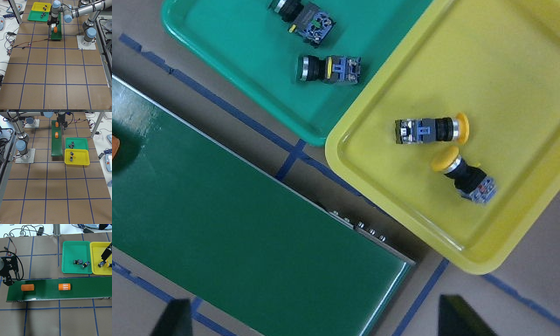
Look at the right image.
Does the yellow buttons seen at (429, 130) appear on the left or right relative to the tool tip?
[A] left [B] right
[B]
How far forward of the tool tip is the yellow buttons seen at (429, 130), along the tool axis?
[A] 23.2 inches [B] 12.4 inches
[B]
